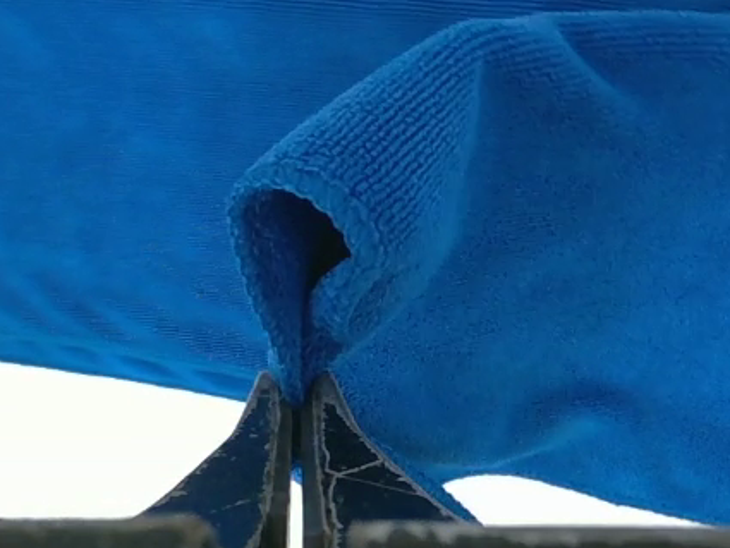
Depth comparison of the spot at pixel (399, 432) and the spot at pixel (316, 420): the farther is the spot at pixel (399, 432).
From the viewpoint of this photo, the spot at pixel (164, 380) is 290 millimeters away.
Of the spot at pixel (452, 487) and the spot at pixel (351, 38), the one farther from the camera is the spot at pixel (452, 487).
